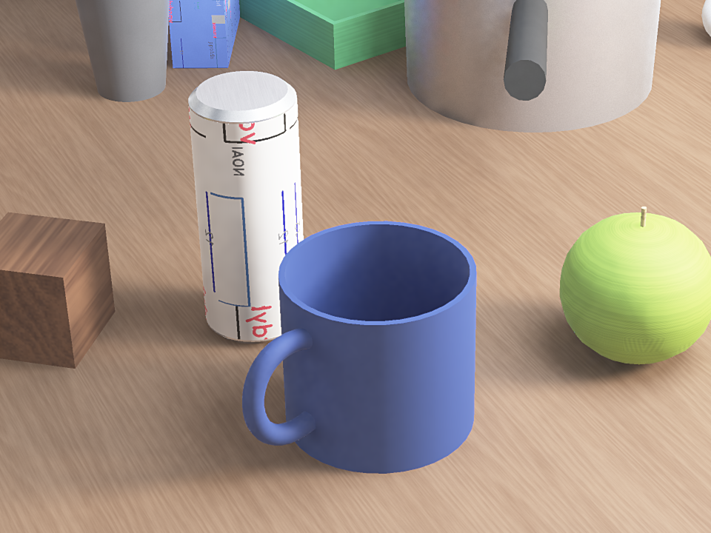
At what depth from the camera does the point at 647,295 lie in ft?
2.651

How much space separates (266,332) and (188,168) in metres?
0.206

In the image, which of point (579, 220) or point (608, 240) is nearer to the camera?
point (608, 240)

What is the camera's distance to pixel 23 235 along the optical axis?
2.849 ft

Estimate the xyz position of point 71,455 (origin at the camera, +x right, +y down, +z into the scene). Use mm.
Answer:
(-134, 89, 799)

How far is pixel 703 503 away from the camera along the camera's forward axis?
2.488 ft

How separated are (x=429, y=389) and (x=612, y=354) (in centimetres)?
11.6

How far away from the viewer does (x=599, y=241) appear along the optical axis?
2.711ft

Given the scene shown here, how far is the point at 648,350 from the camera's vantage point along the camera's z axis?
0.822 m

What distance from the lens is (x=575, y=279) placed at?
32.58 inches

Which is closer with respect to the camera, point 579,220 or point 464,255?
point 464,255

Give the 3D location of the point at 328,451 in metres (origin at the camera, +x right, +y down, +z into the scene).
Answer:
(-0.013, 0.086, 0.784)

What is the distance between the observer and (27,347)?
861 millimetres

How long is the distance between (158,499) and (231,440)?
0.174 ft

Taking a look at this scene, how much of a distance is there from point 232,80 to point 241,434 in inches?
6.86

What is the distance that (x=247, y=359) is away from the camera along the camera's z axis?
2.835ft

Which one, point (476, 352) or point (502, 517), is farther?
point (476, 352)

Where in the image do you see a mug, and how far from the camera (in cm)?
[372, 367], 75.1 cm
